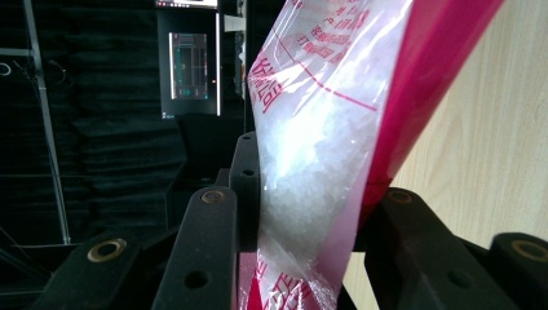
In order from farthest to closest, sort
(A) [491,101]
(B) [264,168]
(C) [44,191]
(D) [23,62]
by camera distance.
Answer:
1. (C) [44,191]
2. (D) [23,62]
3. (A) [491,101]
4. (B) [264,168]

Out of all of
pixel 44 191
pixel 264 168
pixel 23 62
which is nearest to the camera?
pixel 264 168

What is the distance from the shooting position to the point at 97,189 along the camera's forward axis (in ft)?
7.382

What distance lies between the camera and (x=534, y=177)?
0.566 feet

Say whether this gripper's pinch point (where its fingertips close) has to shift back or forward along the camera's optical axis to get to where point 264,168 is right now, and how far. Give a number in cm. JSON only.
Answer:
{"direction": "back", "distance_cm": 2.7}

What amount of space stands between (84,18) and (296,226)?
2.469 meters

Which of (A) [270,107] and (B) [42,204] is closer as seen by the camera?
(A) [270,107]

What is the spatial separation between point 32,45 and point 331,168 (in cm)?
263.1

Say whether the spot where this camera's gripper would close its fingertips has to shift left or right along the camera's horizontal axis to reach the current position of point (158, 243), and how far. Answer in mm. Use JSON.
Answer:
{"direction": "left", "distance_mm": 38}

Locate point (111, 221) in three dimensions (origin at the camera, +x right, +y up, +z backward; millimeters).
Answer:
(-1356, -556, -2336)

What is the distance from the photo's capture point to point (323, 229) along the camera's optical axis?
0.069 m

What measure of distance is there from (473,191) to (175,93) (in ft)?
5.737

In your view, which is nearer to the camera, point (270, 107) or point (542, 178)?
point (270, 107)

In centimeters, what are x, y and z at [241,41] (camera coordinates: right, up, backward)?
(-16.7, 57.9, -143.0)

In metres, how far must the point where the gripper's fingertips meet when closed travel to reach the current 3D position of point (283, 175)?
0.037

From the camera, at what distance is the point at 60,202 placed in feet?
7.349

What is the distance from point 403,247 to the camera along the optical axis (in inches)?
2.39

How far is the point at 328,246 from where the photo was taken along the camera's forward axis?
0.228ft

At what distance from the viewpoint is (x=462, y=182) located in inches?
8.94

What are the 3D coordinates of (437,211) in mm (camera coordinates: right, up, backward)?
(149, -51, -254)

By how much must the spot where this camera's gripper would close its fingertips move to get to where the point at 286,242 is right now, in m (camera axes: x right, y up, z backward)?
(-0.006, -0.023, 0.032)

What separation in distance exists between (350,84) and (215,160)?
6.514ft

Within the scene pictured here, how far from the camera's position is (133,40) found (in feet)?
6.523

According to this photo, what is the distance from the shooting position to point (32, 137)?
2.095 m

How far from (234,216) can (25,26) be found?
8.696 ft

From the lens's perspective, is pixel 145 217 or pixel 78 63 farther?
pixel 145 217

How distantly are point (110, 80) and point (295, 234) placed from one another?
2.380m
